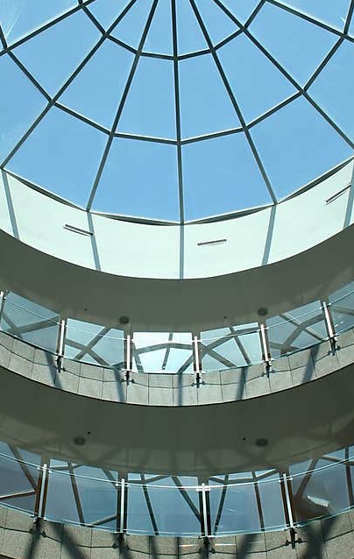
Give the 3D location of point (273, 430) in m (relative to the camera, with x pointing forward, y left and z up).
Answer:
(21.23, -2.26, -3.53)

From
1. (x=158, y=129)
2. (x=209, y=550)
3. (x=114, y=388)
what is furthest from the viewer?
(x=158, y=129)

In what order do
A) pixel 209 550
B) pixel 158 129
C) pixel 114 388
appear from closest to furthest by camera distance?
pixel 209 550, pixel 114 388, pixel 158 129

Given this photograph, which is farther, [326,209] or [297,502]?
[326,209]

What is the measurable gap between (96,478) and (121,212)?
34.9ft

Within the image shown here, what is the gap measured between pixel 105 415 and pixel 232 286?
18.8ft

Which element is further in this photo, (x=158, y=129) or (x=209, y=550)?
(x=158, y=129)

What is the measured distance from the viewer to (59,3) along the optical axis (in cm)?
2382

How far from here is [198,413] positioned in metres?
21.0

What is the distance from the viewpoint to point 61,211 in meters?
26.4

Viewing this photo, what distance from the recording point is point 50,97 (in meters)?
25.4

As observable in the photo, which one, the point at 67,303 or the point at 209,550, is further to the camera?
the point at 67,303

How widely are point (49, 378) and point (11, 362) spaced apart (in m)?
0.96

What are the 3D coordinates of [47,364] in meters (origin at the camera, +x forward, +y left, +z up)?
(21.48, 3.05, -2.00)

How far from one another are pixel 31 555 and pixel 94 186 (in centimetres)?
1275

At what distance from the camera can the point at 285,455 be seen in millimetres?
21571

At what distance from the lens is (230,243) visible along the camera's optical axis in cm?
2633

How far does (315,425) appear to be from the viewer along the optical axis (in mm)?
21270

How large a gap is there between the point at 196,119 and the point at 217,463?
994cm

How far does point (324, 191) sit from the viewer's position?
2592 cm

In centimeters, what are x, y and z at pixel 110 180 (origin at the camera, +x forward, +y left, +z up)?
(2705, 195, 289)

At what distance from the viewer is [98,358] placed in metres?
23.0

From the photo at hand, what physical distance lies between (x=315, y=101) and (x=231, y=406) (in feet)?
30.4
